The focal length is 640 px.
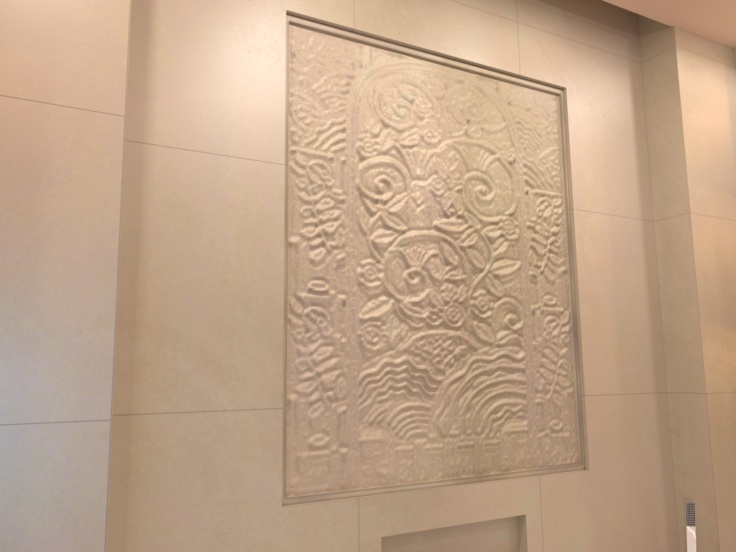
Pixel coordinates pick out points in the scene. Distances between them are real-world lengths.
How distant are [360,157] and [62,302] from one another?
3.02 feet

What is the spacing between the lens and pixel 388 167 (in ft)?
6.24

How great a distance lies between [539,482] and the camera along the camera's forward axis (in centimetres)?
198

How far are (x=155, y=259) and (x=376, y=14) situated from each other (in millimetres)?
1004

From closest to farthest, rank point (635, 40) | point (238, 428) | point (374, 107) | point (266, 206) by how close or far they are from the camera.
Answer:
point (238, 428) → point (266, 206) → point (374, 107) → point (635, 40)

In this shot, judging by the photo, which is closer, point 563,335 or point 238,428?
point 238,428

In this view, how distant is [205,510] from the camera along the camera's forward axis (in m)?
1.49

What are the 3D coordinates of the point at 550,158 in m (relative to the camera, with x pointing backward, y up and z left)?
(-2.24, 0.41, -0.64)

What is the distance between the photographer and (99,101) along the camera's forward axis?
1.35 metres

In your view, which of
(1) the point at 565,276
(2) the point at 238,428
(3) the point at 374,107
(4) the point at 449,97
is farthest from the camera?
(1) the point at 565,276

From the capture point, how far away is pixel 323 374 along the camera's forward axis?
1711 millimetres

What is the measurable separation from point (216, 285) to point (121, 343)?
0.26 metres

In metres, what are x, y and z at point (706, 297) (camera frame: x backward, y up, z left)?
(-2.27, -0.08, -1.21)

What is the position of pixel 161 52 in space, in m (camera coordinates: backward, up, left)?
(-1.58, 0.55, 0.51)

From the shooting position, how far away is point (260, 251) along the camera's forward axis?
1.64m

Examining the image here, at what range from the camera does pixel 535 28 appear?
225 cm

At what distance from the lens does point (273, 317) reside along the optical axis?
1.63 m

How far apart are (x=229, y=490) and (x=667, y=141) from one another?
1977 millimetres

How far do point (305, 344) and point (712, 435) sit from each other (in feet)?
4.86

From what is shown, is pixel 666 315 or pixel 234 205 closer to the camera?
pixel 234 205

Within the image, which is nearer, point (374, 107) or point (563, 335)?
point (374, 107)

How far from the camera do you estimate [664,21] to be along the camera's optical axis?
2.37 m

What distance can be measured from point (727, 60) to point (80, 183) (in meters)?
2.46
